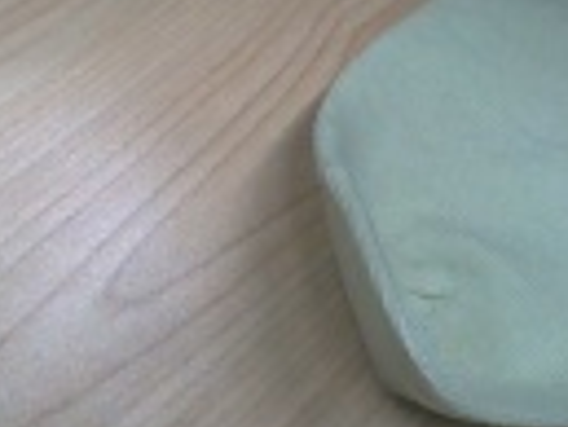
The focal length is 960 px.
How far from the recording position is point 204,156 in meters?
0.166

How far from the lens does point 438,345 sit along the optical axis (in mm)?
151

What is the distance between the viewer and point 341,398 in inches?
5.61

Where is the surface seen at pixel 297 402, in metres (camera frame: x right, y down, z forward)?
(0.002, 0.028, 0.141)

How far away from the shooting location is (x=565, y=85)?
0.638 ft

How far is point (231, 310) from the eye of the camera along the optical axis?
5.83 inches

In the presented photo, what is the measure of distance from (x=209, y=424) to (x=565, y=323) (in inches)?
2.42

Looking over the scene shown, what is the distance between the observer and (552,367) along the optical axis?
151 mm

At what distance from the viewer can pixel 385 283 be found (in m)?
0.143

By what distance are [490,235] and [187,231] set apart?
53 mm

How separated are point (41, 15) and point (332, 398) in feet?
0.302

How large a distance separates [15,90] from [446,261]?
81mm

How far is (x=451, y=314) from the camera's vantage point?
6.12 inches

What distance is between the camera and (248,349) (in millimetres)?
144

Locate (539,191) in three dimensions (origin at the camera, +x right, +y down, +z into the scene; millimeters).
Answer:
(45, -4, 176)

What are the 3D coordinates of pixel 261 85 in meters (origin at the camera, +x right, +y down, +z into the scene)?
(-0.005, -0.024, 0.180)
